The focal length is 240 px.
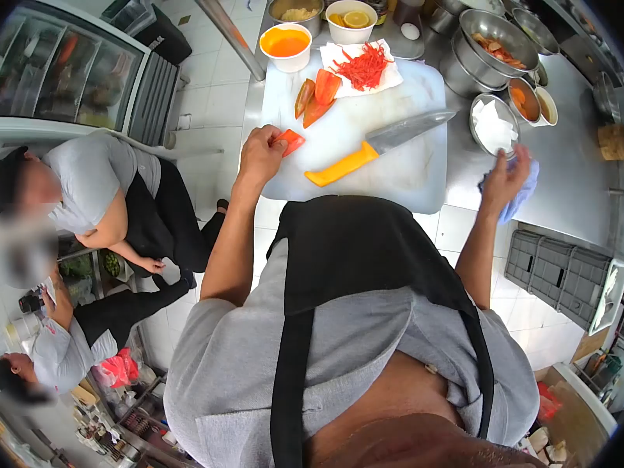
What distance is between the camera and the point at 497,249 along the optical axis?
127.9 cm

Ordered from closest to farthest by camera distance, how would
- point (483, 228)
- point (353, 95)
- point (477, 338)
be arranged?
point (477, 338) → point (483, 228) → point (353, 95)

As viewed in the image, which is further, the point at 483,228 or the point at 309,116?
the point at 309,116

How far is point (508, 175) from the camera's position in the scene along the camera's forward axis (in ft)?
0.953

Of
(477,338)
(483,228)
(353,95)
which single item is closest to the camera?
(477,338)

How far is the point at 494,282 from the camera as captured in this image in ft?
4.331

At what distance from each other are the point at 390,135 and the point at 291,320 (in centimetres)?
39.8

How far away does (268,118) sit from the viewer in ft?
1.440

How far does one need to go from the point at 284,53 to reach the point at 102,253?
1696 millimetres

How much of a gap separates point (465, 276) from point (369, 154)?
0.949 feet

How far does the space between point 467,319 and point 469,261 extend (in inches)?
9.00

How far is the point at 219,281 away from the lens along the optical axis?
355 millimetres

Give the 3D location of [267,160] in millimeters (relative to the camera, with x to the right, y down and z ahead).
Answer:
(-72, -121, 377)

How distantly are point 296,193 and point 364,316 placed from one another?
1.086ft

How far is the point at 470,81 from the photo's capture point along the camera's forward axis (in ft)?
1.227

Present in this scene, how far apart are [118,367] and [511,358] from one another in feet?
5.702

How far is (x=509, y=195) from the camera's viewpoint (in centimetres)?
29.9

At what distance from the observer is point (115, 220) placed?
0.533 m

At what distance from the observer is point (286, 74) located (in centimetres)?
42.0

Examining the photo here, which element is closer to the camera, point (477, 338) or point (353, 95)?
point (477, 338)

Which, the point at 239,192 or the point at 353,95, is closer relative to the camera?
the point at 239,192

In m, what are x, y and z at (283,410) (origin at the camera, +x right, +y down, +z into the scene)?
(-0.018, 0.119, 0.129)

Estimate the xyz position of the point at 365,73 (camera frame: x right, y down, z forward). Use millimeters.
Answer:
(112, -325, 398)
